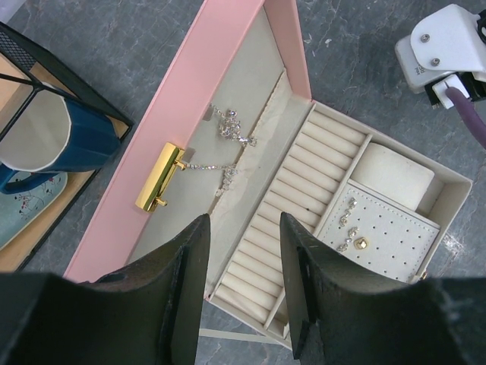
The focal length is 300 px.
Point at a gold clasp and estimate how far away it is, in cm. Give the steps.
Position in the image: (149, 198)
Edges: (147, 210), (179, 148)
Size in pixels = √((179 − 147)² + (210 − 148)²) = 70 px
Physical size ≈ 3.1 cm
Depth = focal length × physical size / size in pixels = 300 × 3.1 / 70 = 13.3 cm
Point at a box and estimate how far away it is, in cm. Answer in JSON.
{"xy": [250, 57], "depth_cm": 18.7}
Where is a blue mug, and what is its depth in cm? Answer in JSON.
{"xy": [58, 136], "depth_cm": 33.6}
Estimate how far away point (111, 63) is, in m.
0.396
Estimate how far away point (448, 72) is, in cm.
21.2
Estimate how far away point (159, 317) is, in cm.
6.5
